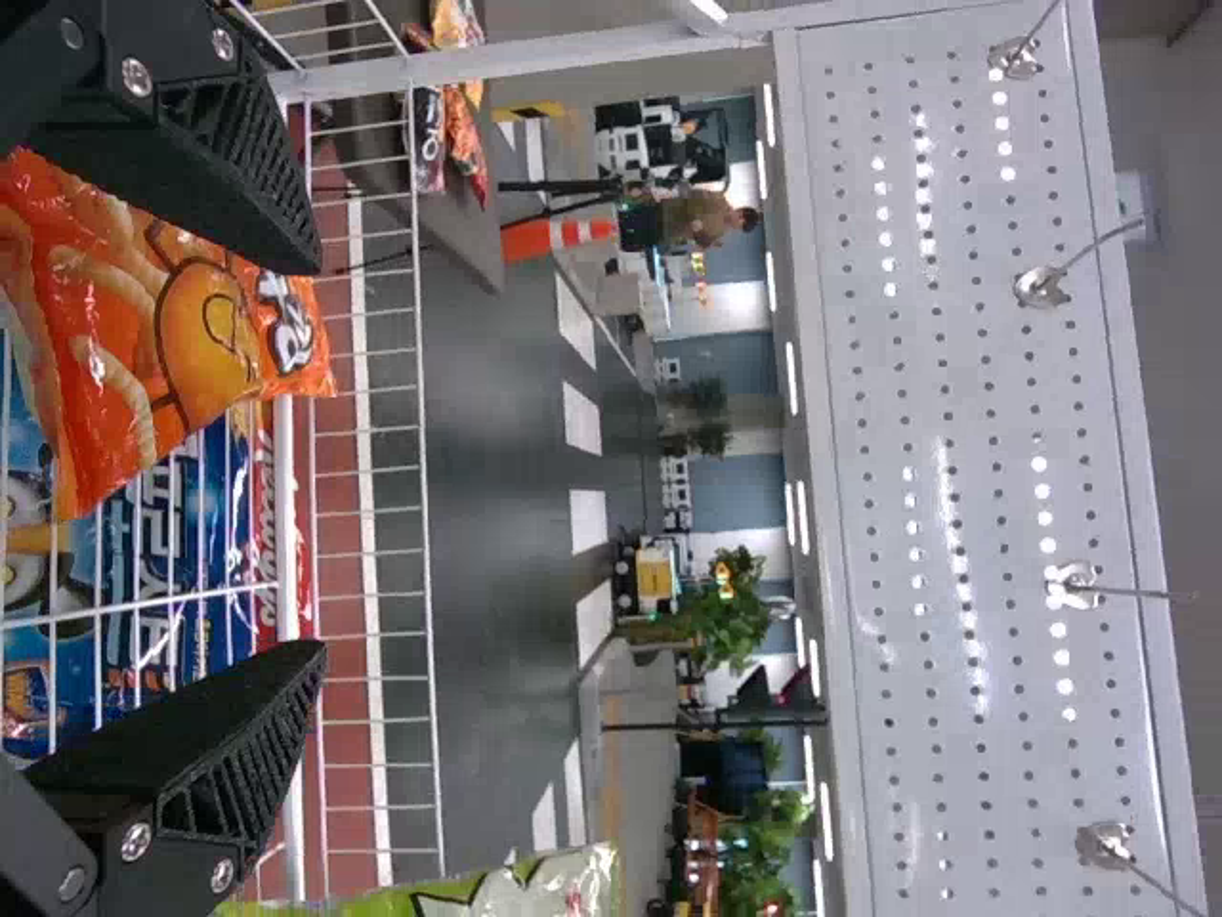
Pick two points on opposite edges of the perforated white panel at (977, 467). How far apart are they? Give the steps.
Real span: about 19.5 cm
Edges: (814, 483), (1151, 451)
Span in the image = sqrt((1151 - 814)^2 + (483 - 451)^2) = 339 px
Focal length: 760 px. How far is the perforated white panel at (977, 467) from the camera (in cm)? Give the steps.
Distance from the camera = focal length * real span / span in the image = 760 * 19.5 / 339 = 43.7 cm
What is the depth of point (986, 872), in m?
0.428
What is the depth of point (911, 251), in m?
0.456
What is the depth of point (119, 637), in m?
0.431
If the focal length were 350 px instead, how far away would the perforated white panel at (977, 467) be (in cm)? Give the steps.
Distance from the camera = focal length * real span / span in the image = 350 * 19.5 / 339 = 20.1 cm
